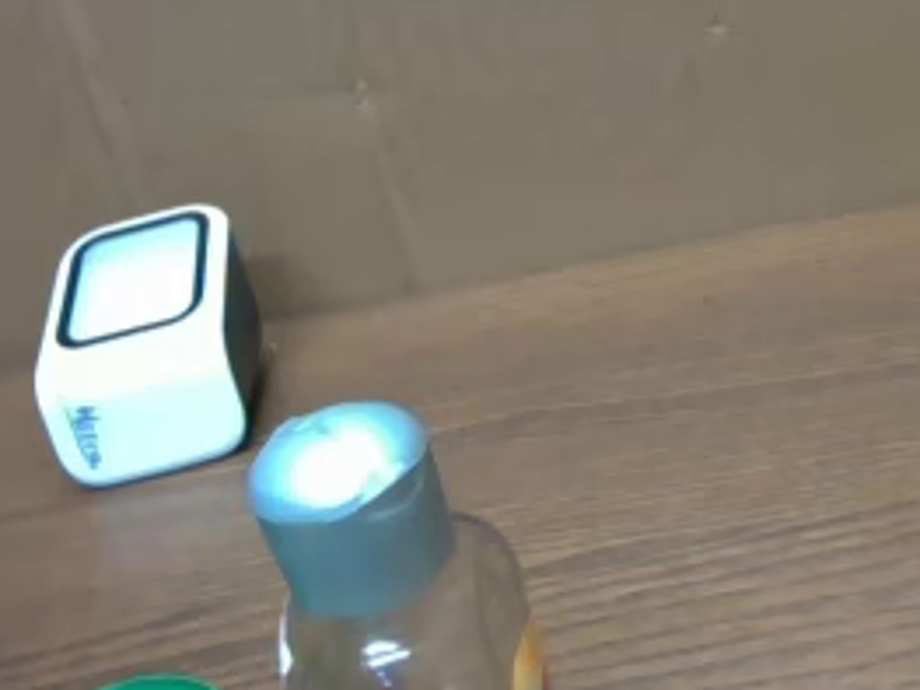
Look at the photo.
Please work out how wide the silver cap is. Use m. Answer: 0.029
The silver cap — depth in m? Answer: 0.183
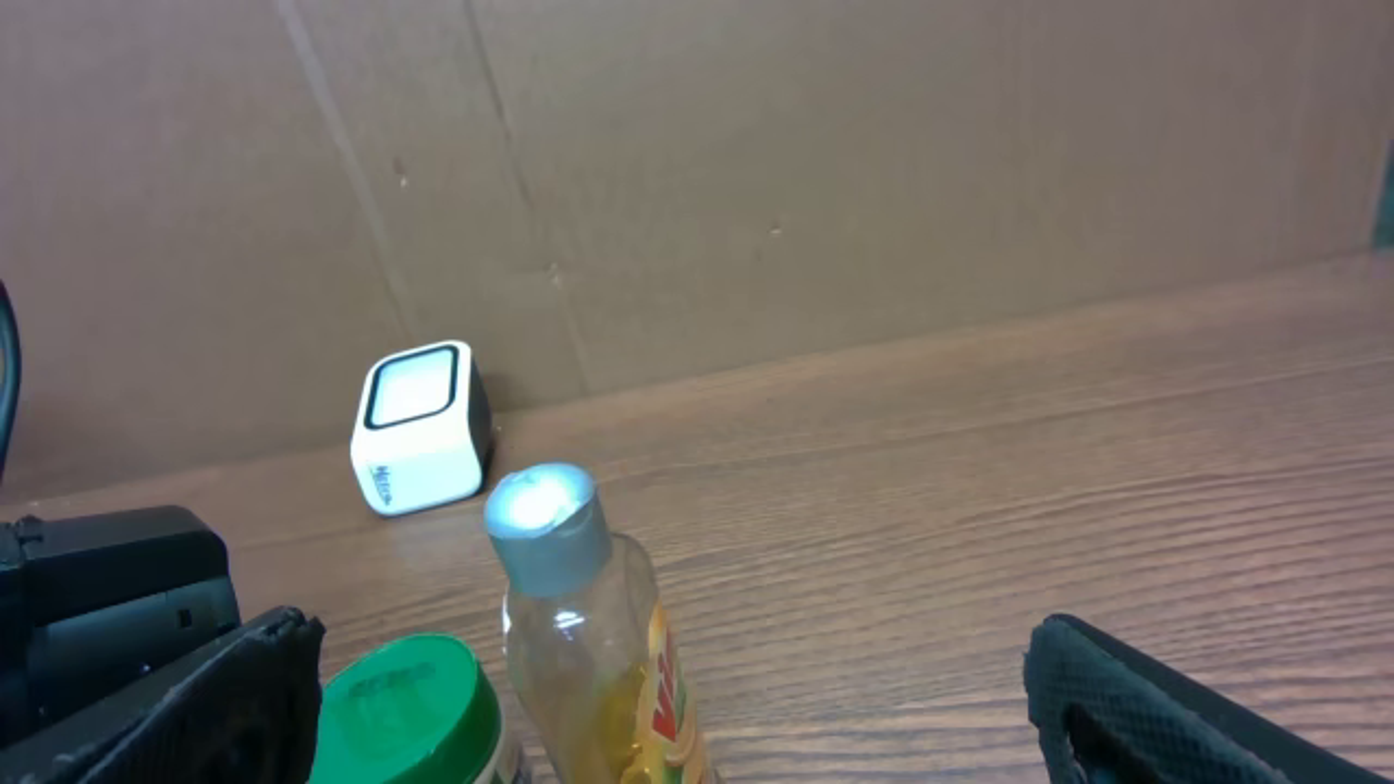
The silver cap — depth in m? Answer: 0.183
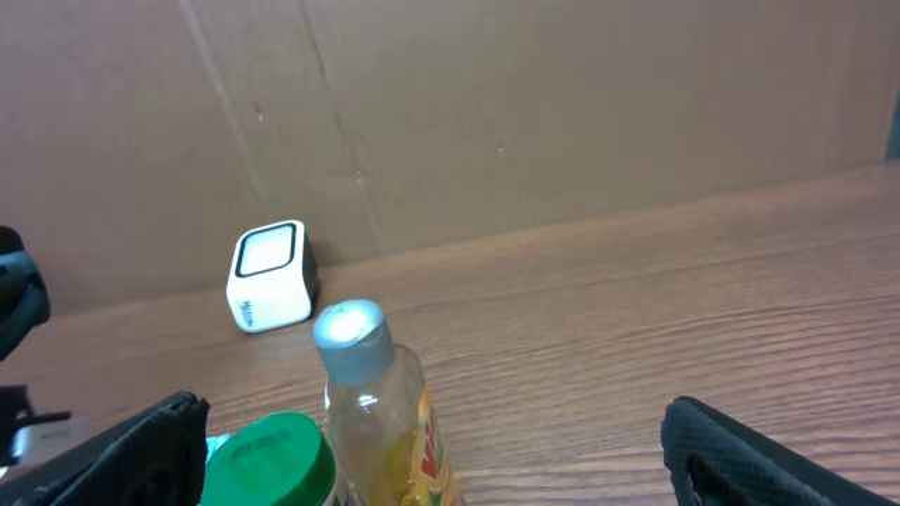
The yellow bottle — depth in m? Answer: 0.193
